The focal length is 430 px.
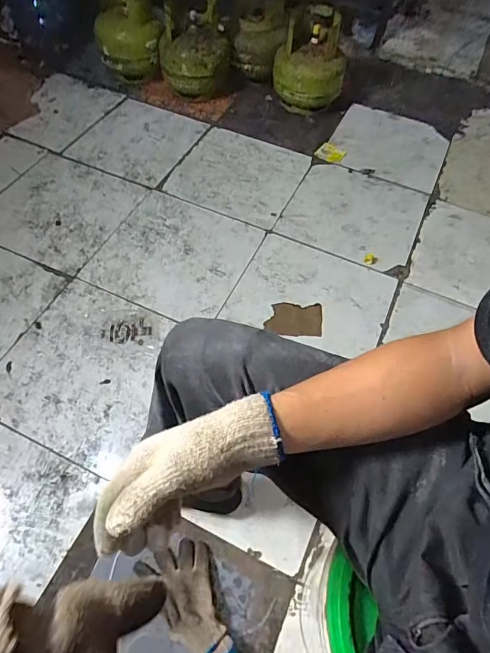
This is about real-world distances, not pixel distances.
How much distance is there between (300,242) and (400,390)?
908mm

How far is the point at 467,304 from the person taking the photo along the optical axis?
1.160m

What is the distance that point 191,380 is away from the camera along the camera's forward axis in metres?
0.472

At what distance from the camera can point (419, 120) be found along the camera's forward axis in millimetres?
1545

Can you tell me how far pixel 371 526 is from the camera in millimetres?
423

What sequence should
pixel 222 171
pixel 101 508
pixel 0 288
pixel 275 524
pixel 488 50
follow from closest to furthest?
pixel 101 508, pixel 275 524, pixel 0 288, pixel 222 171, pixel 488 50

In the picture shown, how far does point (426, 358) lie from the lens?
40.5 cm

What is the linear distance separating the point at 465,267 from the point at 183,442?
1.106 metres

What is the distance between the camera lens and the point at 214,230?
127.3 cm

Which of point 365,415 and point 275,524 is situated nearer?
point 365,415

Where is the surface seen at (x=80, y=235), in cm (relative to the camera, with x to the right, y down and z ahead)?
(-48.1, -26.5, 126.2)

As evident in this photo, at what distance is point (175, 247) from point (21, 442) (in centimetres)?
63.1

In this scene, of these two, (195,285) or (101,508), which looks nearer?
(101,508)

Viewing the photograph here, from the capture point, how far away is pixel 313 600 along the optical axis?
0.788 metres

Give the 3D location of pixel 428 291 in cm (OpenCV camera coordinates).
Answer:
(49.9, -9.5, 118.5)

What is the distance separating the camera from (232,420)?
38.7cm

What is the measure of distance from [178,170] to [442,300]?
2.955 ft

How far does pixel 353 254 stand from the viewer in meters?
1.233

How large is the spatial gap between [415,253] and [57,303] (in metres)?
0.997

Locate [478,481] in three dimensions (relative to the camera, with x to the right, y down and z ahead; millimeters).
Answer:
(217, 143, 406)

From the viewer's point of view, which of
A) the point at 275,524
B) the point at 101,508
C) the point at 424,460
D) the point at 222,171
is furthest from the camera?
the point at 222,171

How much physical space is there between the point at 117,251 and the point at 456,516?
1.065 metres

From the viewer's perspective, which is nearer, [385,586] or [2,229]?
[385,586]
